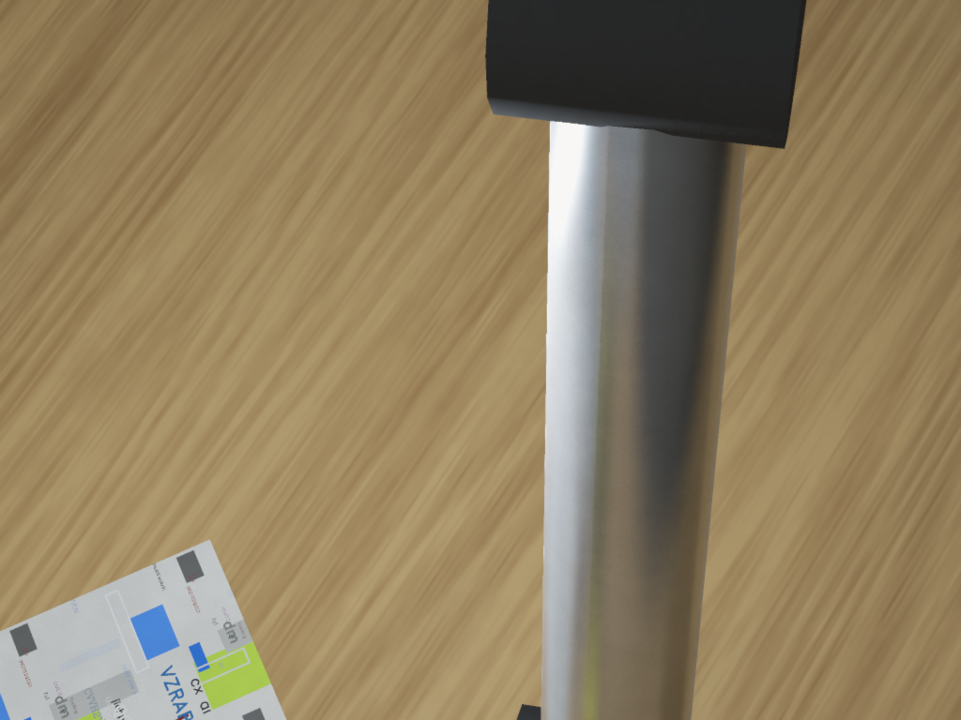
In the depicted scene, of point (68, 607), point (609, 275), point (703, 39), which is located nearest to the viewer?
point (703, 39)

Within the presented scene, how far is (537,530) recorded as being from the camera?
105.2cm

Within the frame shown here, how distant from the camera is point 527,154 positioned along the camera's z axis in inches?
44.22

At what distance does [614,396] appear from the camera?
0.661 meters

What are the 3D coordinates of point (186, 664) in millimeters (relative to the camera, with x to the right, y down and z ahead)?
(-123, 127, 1039)

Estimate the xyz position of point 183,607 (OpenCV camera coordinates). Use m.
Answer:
(-0.125, 0.105, 1.049)

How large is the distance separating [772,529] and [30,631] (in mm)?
315

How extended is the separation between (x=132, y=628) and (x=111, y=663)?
0.67 inches

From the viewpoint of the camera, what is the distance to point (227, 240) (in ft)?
3.662

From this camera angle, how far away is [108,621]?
104.9 cm

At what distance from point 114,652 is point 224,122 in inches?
10.00

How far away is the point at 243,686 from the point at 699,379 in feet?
1.386

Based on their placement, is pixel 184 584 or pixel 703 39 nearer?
pixel 703 39

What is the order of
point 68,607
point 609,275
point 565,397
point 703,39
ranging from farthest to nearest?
point 68,607, point 565,397, point 609,275, point 703,39

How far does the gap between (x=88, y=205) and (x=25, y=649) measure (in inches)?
8.22

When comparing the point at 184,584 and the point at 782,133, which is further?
the point at 184,584

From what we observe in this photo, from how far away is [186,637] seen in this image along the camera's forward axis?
1.044 metres

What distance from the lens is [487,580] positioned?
104.5cm

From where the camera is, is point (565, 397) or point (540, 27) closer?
point (540, 27)

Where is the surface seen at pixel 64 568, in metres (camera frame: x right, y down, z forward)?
(-0.177, 0.089, 1.060)

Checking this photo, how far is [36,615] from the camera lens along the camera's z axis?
1.052 m

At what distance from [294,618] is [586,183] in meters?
0.472

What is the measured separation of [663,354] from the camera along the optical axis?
0.648 metres
